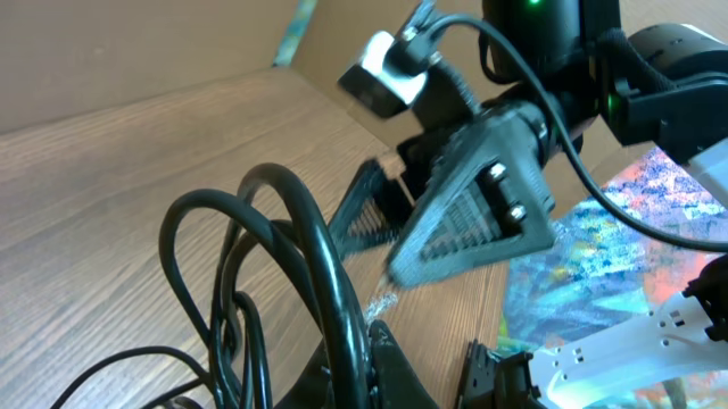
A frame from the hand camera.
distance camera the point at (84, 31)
~49.2 centimeters.
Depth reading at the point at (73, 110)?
~55.7 centimeters.
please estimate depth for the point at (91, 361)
~38.2 centimeters.
